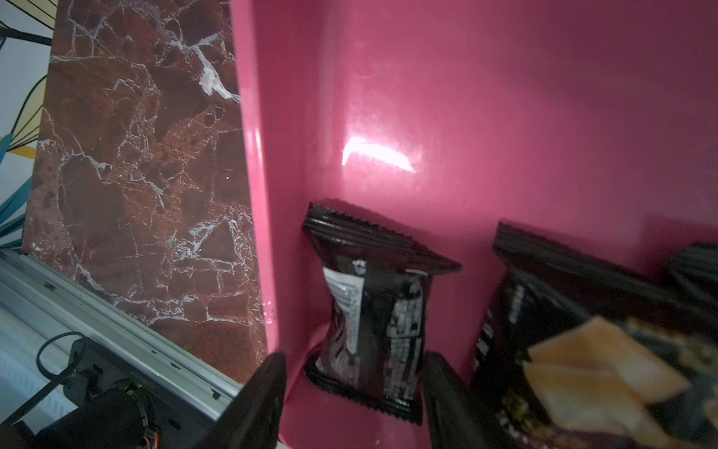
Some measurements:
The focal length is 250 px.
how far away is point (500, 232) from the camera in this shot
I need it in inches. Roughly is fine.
~3in
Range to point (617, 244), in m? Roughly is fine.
~0.07m
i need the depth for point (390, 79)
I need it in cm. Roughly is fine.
~8cm
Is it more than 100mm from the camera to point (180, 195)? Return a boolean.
true
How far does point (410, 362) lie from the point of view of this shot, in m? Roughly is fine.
~0.09m
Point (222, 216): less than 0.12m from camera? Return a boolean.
false
